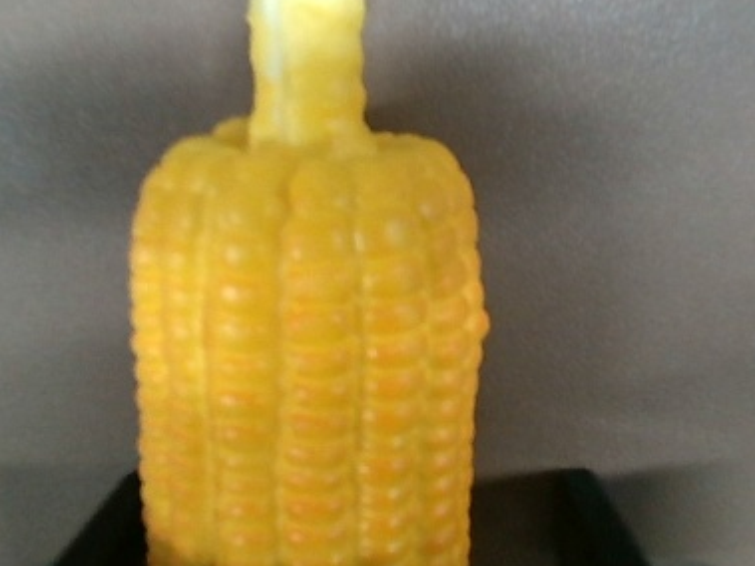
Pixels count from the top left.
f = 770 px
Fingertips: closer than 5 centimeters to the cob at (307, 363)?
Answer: No
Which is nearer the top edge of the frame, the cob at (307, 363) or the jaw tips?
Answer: The cob at (307, 363)
